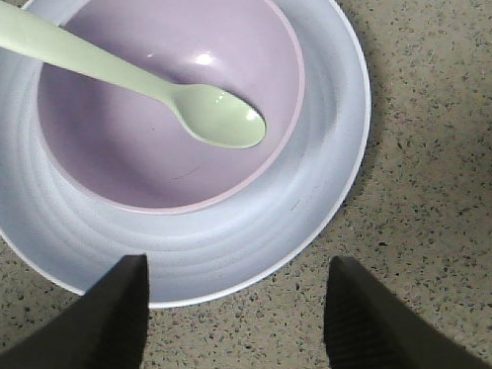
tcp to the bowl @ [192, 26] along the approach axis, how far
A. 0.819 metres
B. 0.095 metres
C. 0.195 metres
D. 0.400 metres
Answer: C.
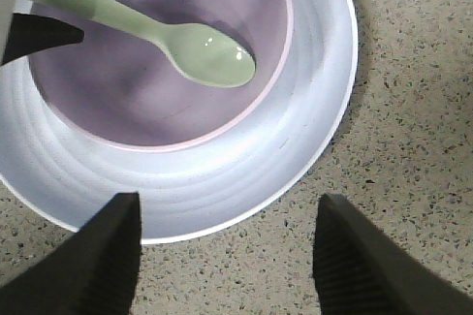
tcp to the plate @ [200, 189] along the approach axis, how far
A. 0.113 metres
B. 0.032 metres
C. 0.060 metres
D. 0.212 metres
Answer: A.
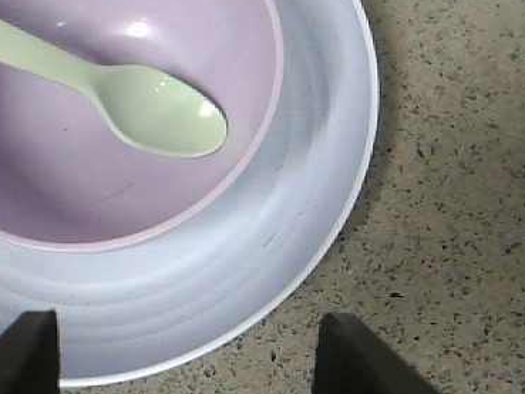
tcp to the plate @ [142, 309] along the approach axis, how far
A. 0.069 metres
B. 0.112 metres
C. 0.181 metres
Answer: B.
